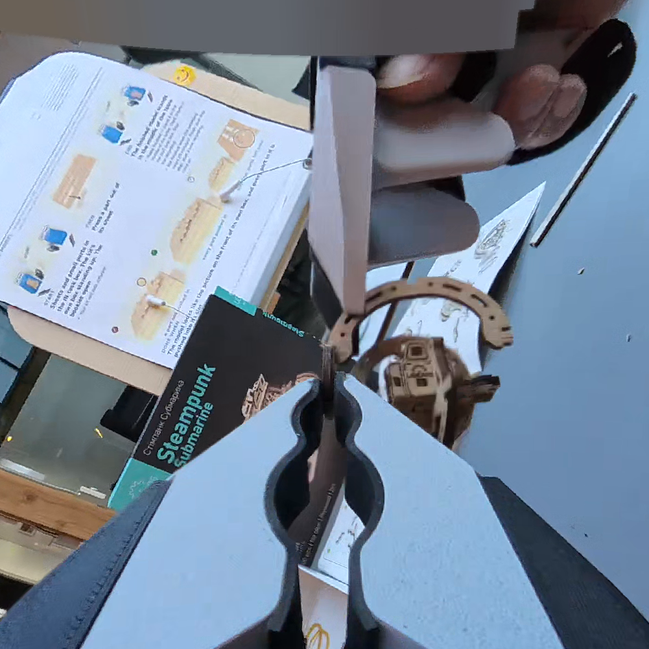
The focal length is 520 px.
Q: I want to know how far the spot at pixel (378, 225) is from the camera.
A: 19.3 centimetres
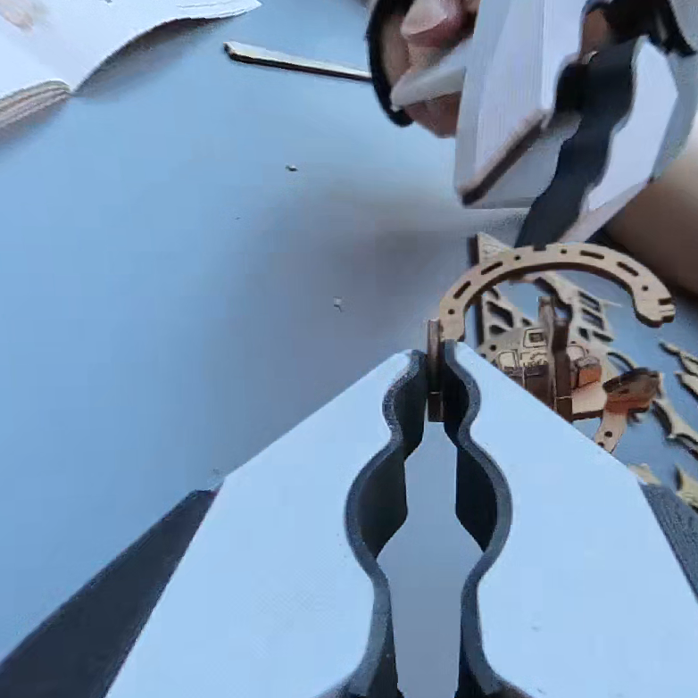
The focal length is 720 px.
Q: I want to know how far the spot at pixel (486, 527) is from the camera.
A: 9.8 centimetres
